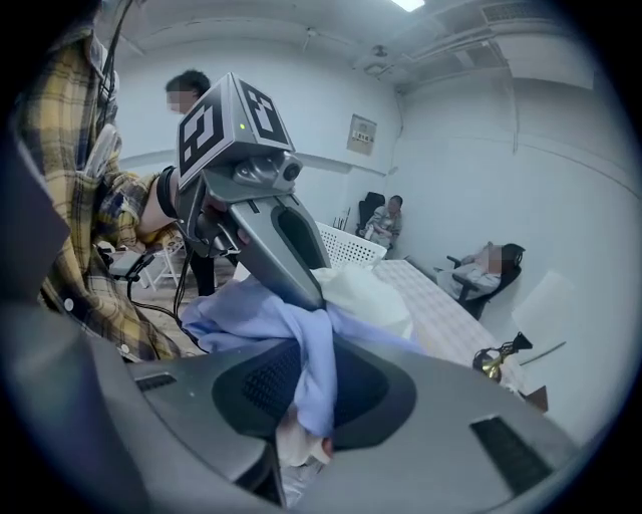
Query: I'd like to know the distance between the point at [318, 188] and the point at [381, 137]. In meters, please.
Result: approximately 1.15 m
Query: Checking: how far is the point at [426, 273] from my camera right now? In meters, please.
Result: approximately 1.12 m
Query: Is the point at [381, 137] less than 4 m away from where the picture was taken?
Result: yes
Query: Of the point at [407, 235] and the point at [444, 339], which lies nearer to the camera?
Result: the point at [444, 339]
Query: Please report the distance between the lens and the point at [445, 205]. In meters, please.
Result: approximately 1.32 m
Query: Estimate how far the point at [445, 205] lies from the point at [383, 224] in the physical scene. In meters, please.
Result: approximately 0.75 m
